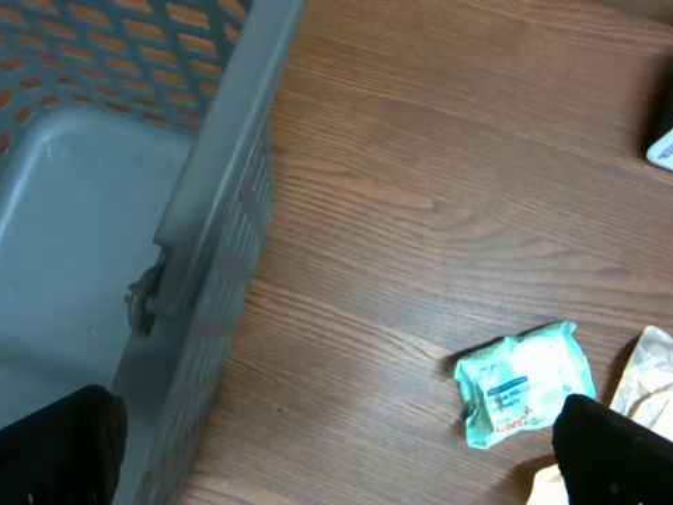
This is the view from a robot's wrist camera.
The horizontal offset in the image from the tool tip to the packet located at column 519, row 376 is 0.149 metres to the right.
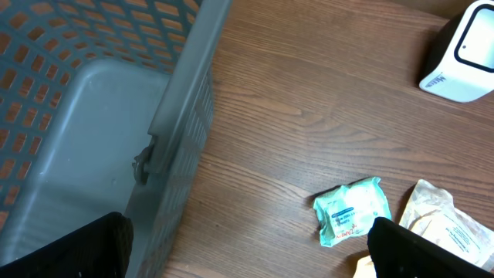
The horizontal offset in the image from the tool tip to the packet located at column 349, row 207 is 0.149 metres to the right.
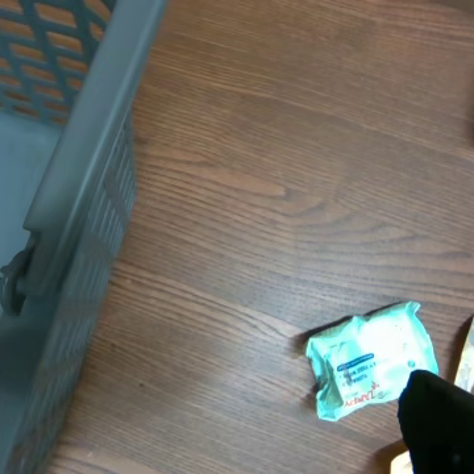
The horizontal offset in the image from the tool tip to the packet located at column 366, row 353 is 0.149 metres to the right.
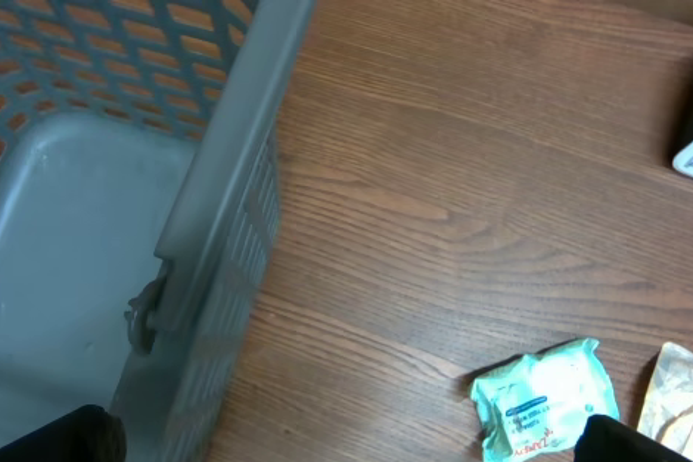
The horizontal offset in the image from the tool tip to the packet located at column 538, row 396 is 0.149 metres to the right.
